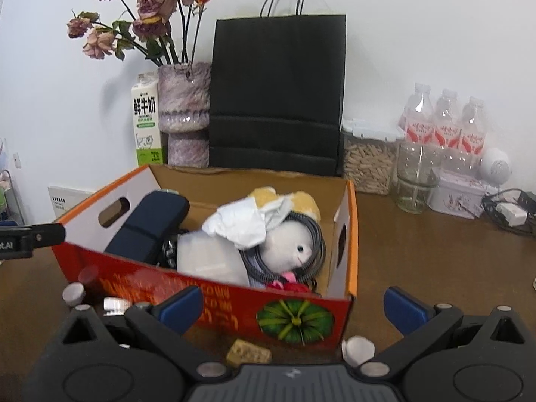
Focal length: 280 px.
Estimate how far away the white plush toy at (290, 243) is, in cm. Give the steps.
Physical span ≈ 6.0 cm
Endpoints: (263, 262), (309, 232)
Apparent span = √((309 − 263)² + (262 − 232)²) = 55 px
Distance = focal length × physical span ÷ apparent span = 280 × 6.0 ÷ 55 = 30.5 cm
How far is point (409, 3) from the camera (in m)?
0.398
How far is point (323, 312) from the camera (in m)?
0.188
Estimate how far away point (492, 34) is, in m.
0.376
